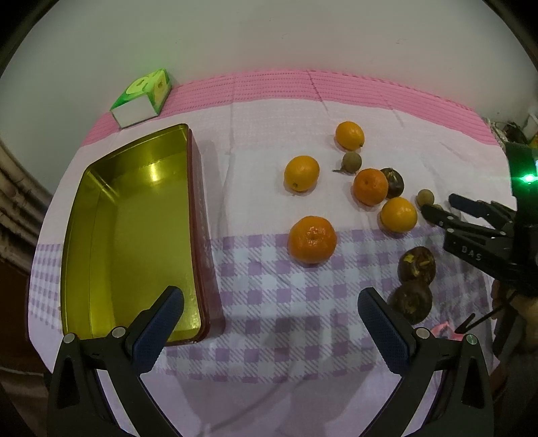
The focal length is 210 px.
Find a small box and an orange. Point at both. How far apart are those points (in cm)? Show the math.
Small box: pixel (141, 102), depth ≈ 27.5 cm
Orange: pixel (312, 237), depth ≈ 16.3 cm
Offset in the image plane ≈ 36.5 cm
Depth offset = 27.5 - 16.3 = 11.2 cm
Total distance = √(offset in the image plane² + depth offset²) = √(36.5² + 11.2²) = 38.2 cm
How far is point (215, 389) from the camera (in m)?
0.136
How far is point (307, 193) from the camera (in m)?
0.217
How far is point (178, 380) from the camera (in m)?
0.138
